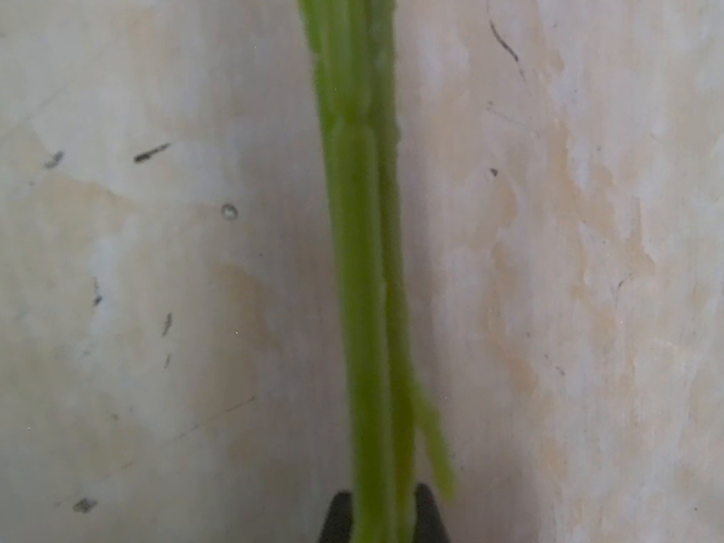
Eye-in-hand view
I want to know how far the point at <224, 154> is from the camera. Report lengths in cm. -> 10.6 centimetres
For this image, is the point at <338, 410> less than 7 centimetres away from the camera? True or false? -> false
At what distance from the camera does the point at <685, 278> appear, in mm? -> 202 millimetres
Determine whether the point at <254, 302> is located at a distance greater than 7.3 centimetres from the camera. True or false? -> true
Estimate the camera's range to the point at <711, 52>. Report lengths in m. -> 0.179 metres
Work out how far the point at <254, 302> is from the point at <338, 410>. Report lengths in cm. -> 3.4 centimetres
